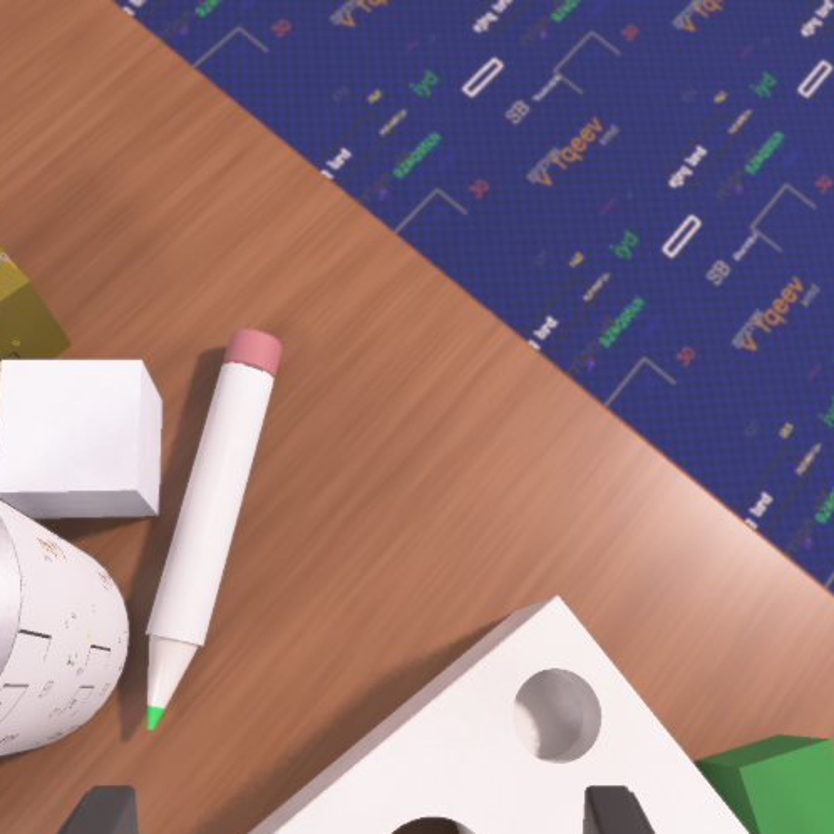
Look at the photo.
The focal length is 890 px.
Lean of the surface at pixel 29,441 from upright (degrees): 90
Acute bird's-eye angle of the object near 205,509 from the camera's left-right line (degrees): 78
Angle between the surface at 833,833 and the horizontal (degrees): 0
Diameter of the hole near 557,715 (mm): 25
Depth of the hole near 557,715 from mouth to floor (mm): 17
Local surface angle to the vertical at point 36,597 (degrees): 0
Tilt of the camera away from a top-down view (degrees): 18
